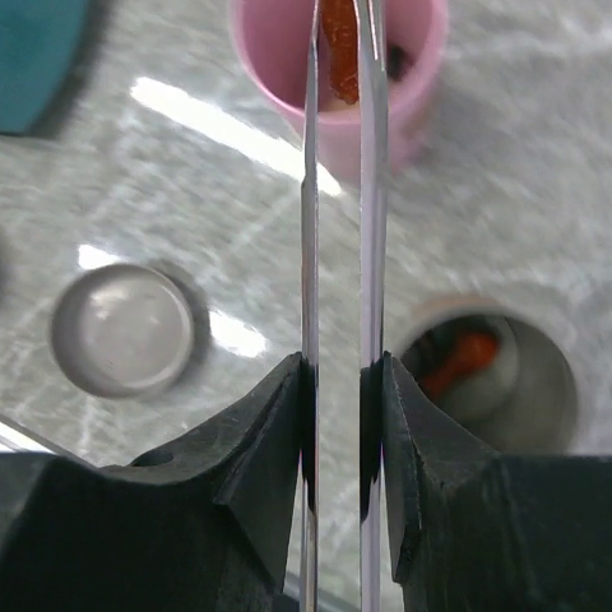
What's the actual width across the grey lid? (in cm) 11.7 cm.
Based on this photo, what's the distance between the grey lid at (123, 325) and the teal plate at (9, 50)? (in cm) 24.6 cm.
